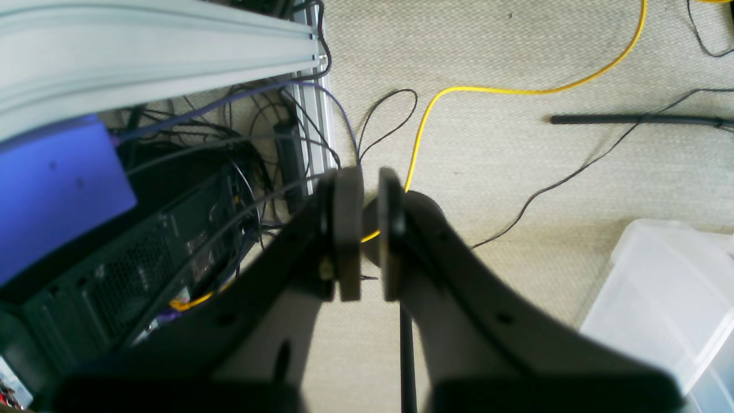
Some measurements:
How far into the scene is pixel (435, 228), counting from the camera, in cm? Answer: 9
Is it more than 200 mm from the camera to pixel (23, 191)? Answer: no
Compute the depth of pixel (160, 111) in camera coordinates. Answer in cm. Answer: 64
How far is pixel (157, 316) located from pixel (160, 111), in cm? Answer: 42
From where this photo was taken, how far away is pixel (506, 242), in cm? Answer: 74
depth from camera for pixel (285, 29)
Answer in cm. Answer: 39
